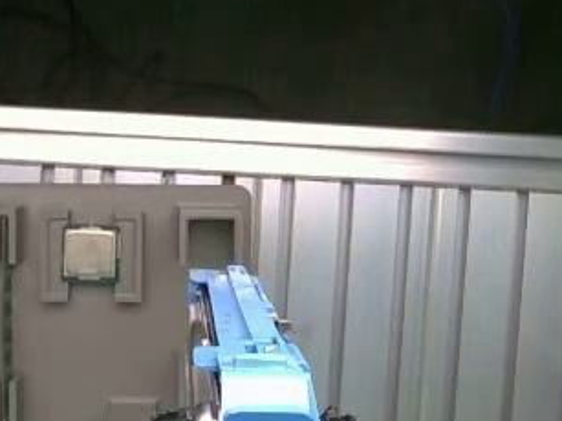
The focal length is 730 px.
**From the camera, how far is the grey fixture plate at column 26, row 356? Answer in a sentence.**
From the viewpoint of this photo, the grey fixture plate at column 26, row 356 is 460mm away.

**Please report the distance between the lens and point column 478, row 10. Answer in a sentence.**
The estimated depth of point column 478, row 10 from the camera is 1341mm.

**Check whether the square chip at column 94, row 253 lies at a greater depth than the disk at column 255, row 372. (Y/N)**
Y.

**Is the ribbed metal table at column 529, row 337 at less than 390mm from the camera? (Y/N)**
N.

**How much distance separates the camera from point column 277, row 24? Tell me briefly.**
Measured from the camera, point column 277, row 24 is 1290mm away.

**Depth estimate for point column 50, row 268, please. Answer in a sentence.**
Seen from the camera, point column 50, row 268 lies at a depth of 451mm.

